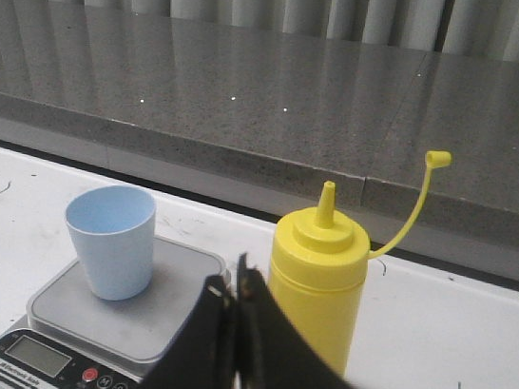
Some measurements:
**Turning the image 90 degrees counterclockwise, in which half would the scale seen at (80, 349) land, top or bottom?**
bottom

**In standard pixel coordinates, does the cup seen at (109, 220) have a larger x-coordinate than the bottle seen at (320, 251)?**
no

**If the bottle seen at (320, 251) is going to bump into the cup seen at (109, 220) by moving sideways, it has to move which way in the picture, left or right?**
left

